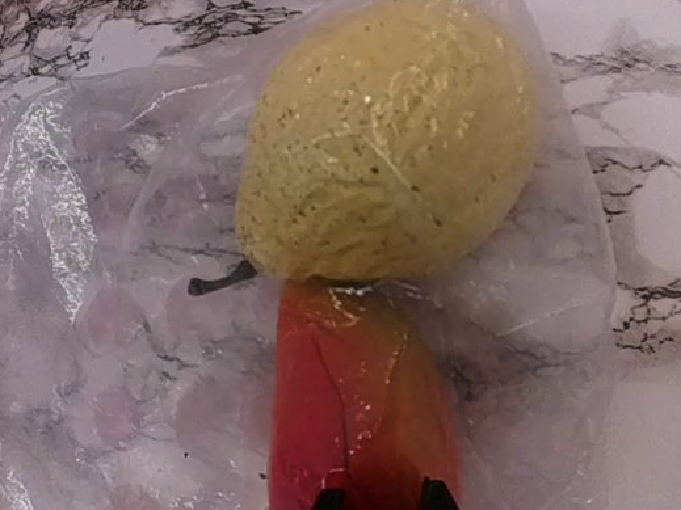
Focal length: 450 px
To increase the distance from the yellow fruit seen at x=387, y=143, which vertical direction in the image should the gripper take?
down
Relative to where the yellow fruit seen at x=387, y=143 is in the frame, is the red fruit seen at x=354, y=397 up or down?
down
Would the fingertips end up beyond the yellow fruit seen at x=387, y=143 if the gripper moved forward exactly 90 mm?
Yes.
